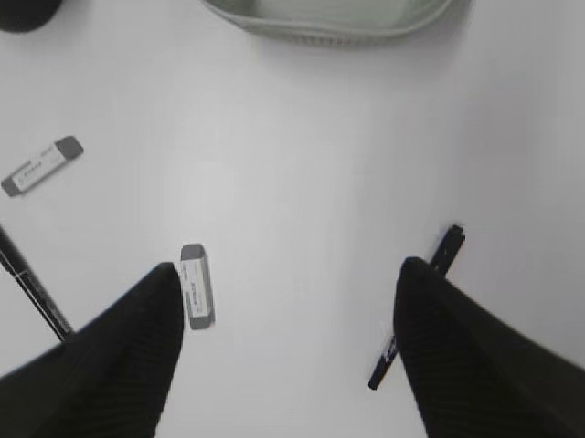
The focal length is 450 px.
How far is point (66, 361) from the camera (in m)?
0.074
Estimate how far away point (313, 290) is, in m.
0.335
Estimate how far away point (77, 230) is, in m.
0.344
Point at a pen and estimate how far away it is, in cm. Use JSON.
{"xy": [13, 262], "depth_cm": 34.4}
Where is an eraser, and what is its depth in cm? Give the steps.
Location: (66, 150)
Opposite edges: (4, 191), (77, 141)
Size in the image = sqrt((77 - 4)^2 + (191 - 141)^2) = 88 px
True size ≈ 6.5 cm
Distance = focal length * true size / size in the image = 450 * 6.5 / 88 = 33.2 cm
